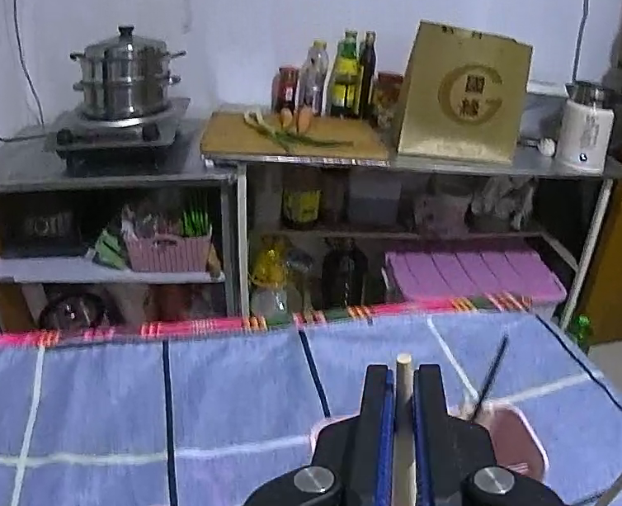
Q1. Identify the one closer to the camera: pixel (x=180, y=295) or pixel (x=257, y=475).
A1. That's pixel (x=257, y=475).

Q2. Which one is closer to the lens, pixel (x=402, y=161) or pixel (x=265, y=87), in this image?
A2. That would be pixel (x=402, y=161).

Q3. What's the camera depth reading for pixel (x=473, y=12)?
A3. About 1.43 m.

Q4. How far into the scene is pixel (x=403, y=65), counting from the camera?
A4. Around 1.50 m.

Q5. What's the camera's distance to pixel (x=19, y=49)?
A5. Roughly 1.25 m from the viewpoint.

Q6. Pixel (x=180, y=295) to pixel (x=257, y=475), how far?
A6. It comes to 1.10 m.

